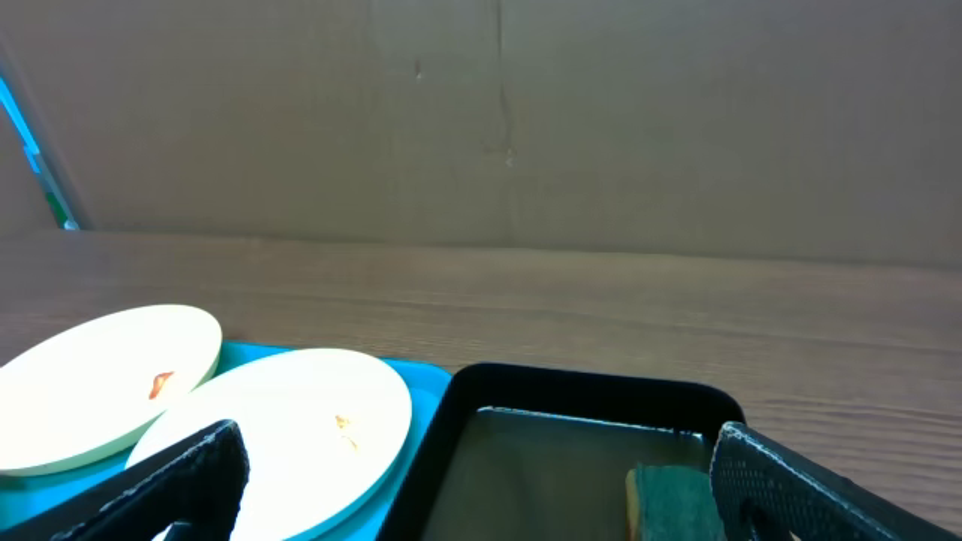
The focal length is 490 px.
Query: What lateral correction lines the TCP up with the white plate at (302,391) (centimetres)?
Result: The left-right offset of the white plate at (302,391) with respect to the end effector is 14.0 cm to the left.
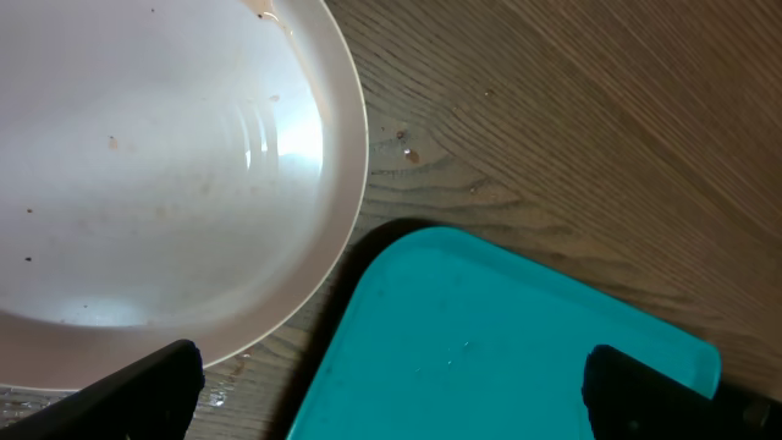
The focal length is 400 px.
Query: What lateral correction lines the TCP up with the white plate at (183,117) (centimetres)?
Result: The left-right offset of the white plate at (183,117) with respect to the end effector is 8.9 cm to the left.
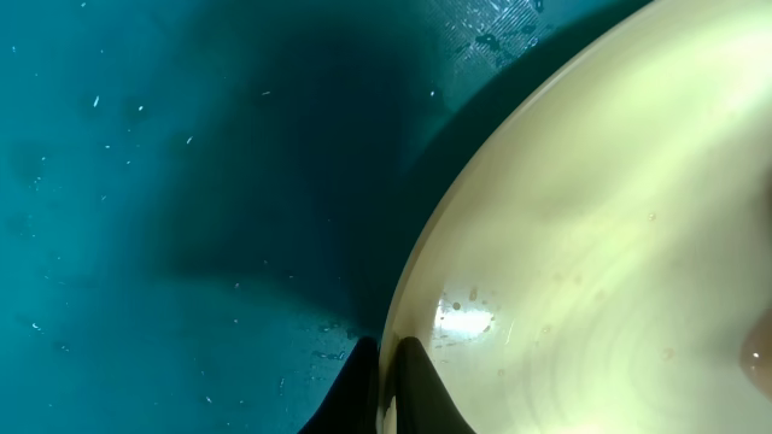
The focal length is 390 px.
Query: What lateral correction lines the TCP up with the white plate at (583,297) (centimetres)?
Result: The left-right offset of the white plate at (583,297) with respect to the end effector is 4.9 cm to the right.
